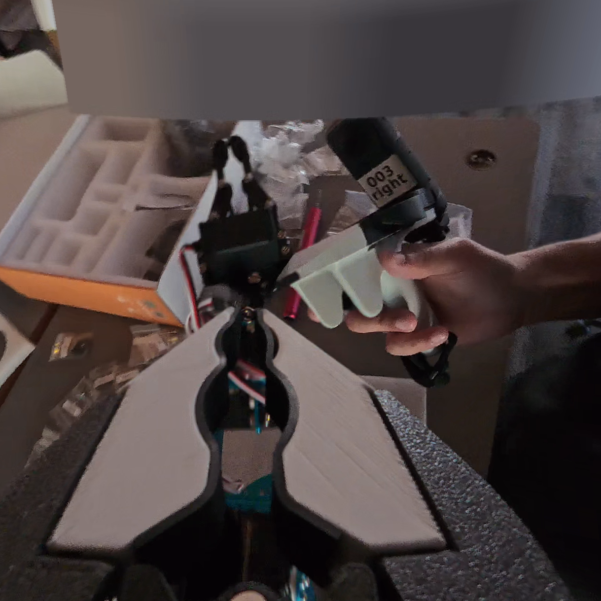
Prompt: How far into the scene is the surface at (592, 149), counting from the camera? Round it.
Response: Maybe 197 cm.

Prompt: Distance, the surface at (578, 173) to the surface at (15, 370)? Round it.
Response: My estimate is 214 cm.

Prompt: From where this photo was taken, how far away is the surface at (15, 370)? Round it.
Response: 52 cm, roughly.

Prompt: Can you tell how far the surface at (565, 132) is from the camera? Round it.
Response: The depth is 204 cm.

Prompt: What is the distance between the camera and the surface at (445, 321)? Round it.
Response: Approximately 34 cm.

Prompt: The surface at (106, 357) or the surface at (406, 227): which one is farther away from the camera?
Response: That's the surface at (106, 357).

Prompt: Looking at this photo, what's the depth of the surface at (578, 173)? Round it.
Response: Maybe 191 cm.

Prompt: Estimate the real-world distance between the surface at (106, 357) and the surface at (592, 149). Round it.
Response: About 217 cm apart.

